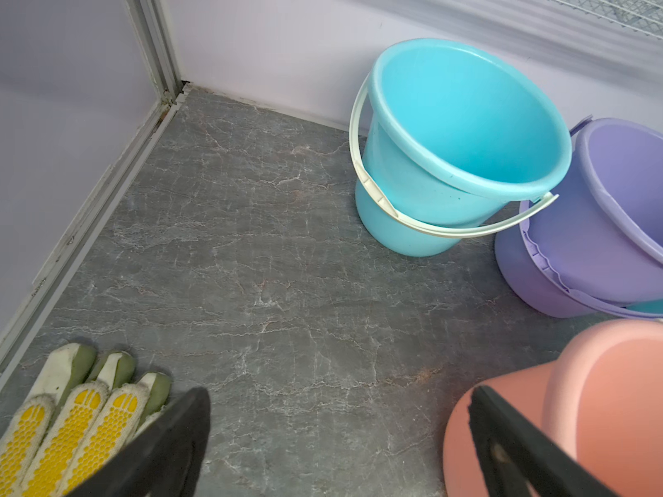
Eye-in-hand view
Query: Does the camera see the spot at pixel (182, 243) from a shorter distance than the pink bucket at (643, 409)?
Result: no
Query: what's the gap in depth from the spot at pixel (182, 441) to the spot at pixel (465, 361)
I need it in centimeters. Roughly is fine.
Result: 27 cm
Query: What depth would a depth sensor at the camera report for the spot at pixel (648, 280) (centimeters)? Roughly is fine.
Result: 27 cm
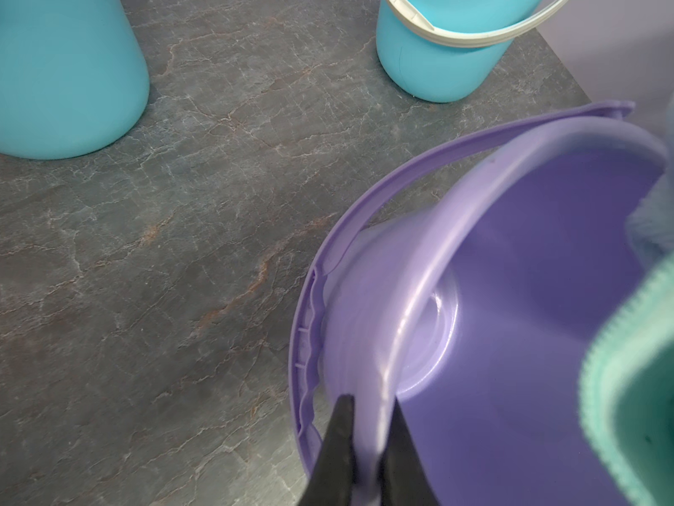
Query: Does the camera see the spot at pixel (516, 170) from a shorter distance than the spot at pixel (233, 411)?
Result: yes
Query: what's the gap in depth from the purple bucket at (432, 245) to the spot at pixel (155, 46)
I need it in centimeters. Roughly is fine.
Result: 29 cm
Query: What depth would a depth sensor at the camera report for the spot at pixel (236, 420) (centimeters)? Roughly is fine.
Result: 25 cm
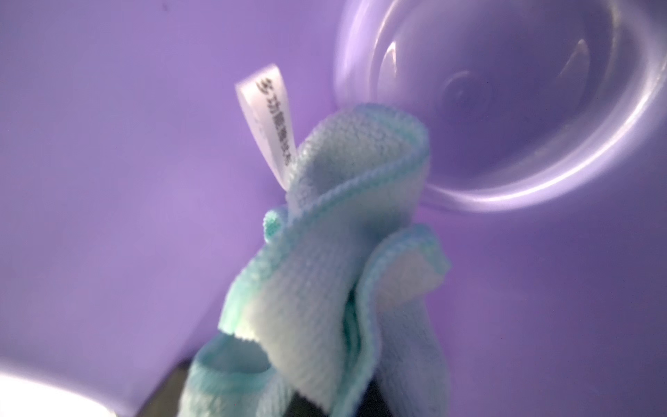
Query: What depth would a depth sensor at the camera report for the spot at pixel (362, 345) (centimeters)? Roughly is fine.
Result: 6 cm
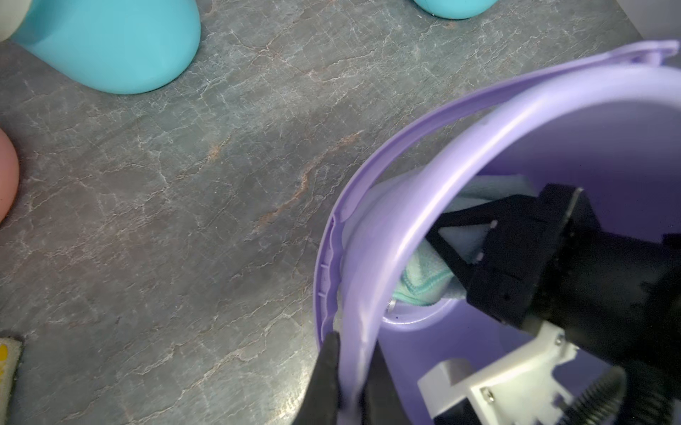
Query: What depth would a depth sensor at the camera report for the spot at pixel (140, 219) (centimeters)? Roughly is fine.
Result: 27 cm
